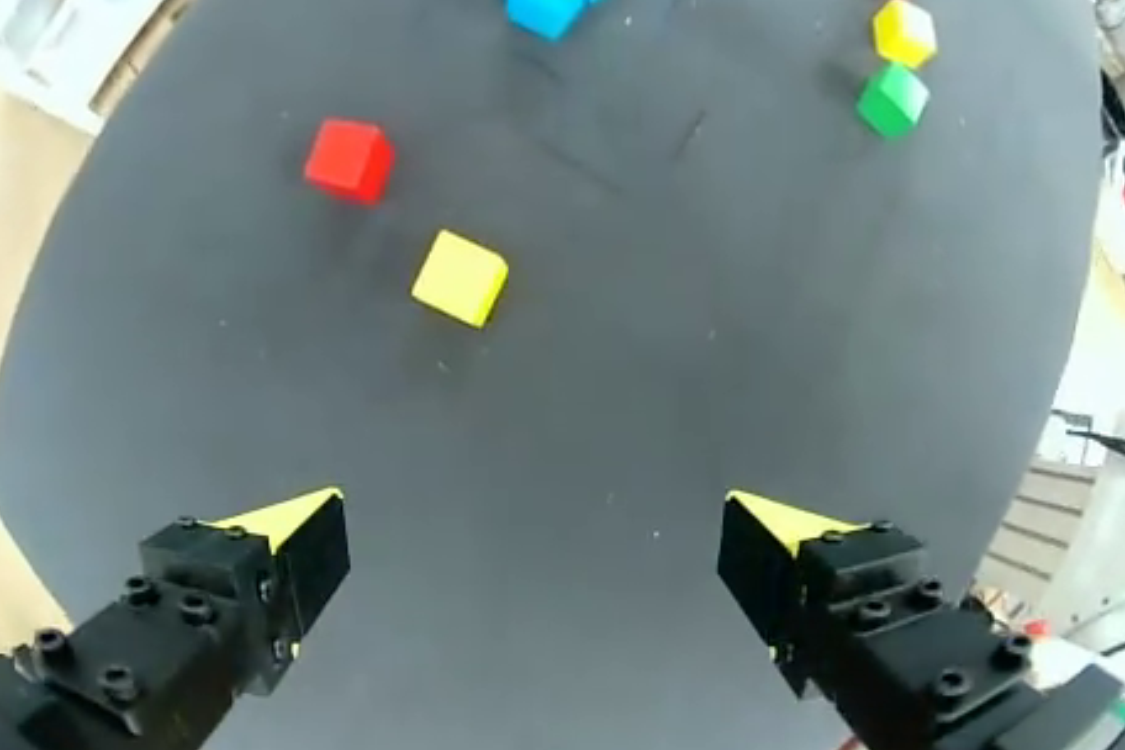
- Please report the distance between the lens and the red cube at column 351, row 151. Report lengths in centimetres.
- 22.6 cm.
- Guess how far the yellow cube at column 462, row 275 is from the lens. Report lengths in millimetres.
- 218 mm.
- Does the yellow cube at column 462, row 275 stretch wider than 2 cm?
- Yes.
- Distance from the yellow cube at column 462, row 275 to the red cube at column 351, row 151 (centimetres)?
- 8.2 cm.
